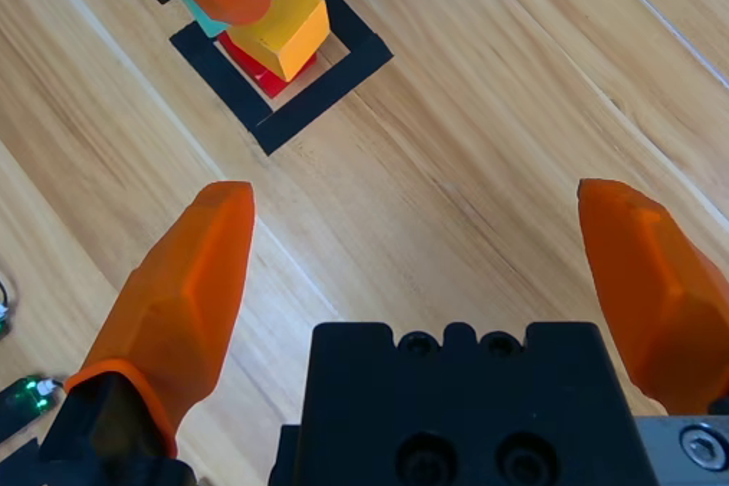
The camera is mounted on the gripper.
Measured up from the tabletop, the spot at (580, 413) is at 27.0 cm.
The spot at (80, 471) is 26.5 cm above the tabletop.
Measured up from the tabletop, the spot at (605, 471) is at 27.6 cm.
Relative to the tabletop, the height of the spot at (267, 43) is 7.9 cm.
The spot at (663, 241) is 23.6 cm above the tabletop.
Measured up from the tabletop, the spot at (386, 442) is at 27.2 cm.
